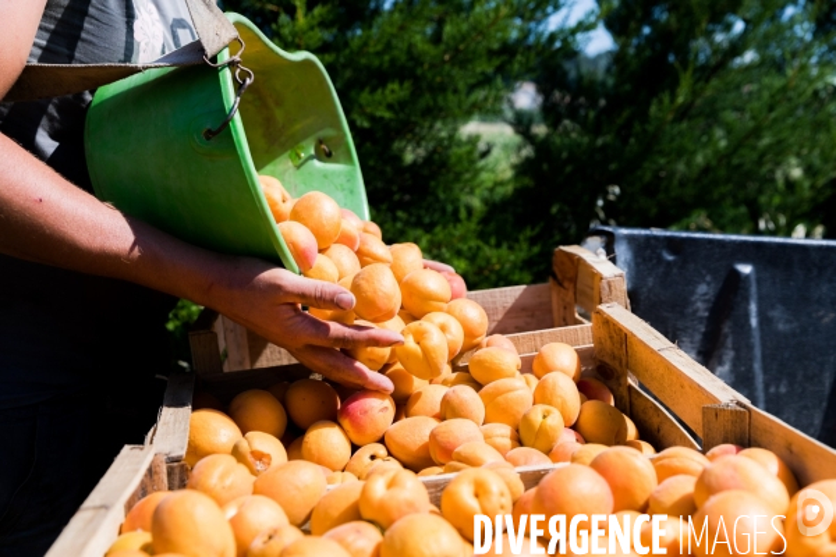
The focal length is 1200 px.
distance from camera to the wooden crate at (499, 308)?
Estimated at 1.234 m.
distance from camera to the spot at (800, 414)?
Estimated at 1.289 m.
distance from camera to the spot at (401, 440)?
Estimated at 0.926 m.
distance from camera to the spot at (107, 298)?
Estimated at 0.966 m.
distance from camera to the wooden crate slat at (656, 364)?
Estimated at 0.937 m.
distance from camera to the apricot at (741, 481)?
Estimated at 0.747 m.
